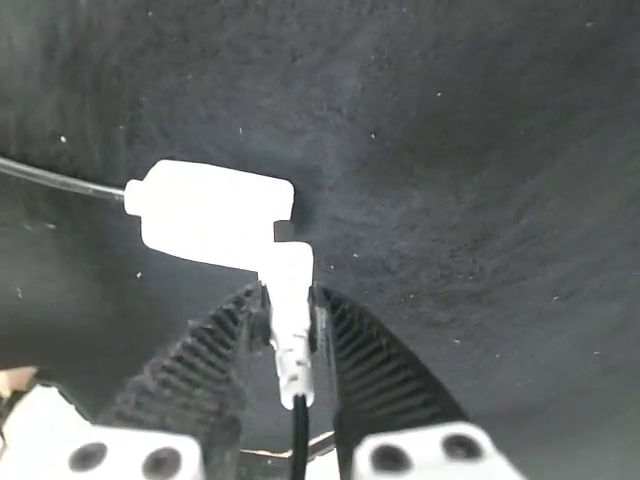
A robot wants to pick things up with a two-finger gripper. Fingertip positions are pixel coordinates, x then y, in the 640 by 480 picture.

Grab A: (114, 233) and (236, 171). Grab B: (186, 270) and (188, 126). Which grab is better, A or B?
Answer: B

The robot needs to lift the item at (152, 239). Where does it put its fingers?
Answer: [[104, 180], [299, 237]]

